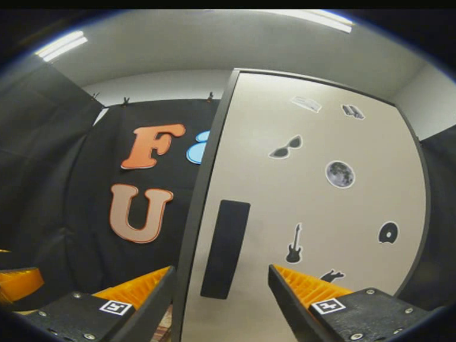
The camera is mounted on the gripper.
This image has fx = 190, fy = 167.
> dist the upright handle at 225,249 to the shut cabinet door at 316,214? A rough figure will do. Tell me briefly.
Roughly 125 mm.
> Give your best guess for how wide the upright handle at 225,249 is. A rough figure will do. Tell me briefly.
Maybe 36 mm.
> Give me the depth of the shut cabinet door at 316,214. A rough figure will do. Tell me briefly.
217 mm or so.
